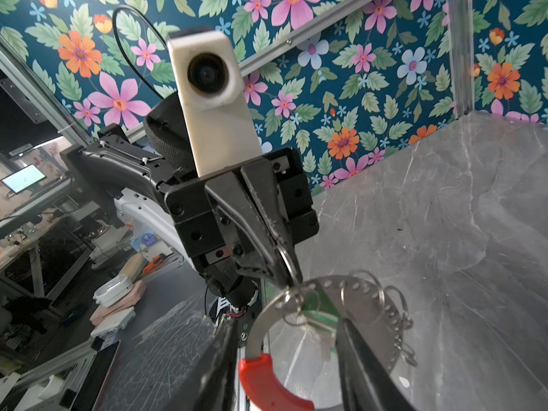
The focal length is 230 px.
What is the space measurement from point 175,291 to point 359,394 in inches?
28.24

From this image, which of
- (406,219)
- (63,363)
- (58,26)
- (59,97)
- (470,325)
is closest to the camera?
(470,325)

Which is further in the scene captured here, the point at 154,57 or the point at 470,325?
the point at 154,57

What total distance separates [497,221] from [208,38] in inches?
20.14

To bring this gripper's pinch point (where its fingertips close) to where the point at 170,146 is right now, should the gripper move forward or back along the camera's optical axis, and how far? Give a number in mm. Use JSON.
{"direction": "forward", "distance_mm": 120}

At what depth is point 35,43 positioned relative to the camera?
53.9 centimetres

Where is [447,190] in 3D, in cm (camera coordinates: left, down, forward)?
(-37.9, -3.2, 48.4)

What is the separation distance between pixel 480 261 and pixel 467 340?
125 mm

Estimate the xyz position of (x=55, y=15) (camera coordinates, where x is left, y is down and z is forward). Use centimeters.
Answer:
(47.7, -38.9, 52.1)

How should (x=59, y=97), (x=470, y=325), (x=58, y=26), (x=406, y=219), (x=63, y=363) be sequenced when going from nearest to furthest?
(x=470, y=325) < (x=406, y=219) < (x=58, y=26) < (x=59, y=97) < (x=63, y=363)

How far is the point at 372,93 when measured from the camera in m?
0.663

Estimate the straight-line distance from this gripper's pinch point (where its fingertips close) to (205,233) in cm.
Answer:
9.0

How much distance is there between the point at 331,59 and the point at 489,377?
0.671 m

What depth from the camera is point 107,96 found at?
603mm

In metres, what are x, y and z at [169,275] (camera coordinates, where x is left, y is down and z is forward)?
(0.332, 0.210, 0.768)

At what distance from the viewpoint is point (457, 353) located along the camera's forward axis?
11.52 inches

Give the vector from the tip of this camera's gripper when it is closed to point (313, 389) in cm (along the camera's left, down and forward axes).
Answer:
(-5.5, 20.8, 25.2)

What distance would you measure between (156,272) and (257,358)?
84.1 centimetres

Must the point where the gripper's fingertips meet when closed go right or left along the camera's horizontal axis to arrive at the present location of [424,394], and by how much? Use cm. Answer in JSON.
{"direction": "right", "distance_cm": 18.3}

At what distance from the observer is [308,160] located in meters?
0.745

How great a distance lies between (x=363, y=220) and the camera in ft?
1.778

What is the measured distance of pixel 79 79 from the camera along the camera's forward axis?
0.580 metres

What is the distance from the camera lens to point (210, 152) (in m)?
0.157

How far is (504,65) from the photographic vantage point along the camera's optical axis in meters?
0.529

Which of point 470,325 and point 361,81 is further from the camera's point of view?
point 361,81

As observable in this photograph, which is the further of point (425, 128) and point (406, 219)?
point (425, 128)

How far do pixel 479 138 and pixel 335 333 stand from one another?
0.695 meters
